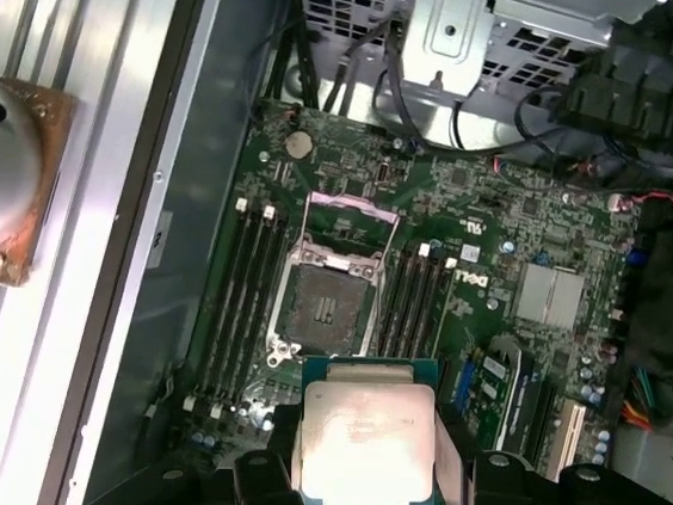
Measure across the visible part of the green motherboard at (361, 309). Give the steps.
True size ≈ 30.8 cm
Edge pixels: (211, 273), (607, 368)
Size in the image = √((607 − 211)² + (368 − 273)²) = 407 px
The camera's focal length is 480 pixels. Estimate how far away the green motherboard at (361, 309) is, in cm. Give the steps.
Distance from the camera = focal length × true size ÷ size in the image = 480 × 30.8 ÷ 407 = 36.3 cm
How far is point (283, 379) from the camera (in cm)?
35.2
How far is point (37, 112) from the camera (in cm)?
36.6
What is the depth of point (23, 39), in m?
0.378
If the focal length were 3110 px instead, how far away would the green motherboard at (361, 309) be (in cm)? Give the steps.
Distance from the camera = focal length × true size ÷ size in the image = 3110 × 30.8 ÷ 407 = 235.4 cm
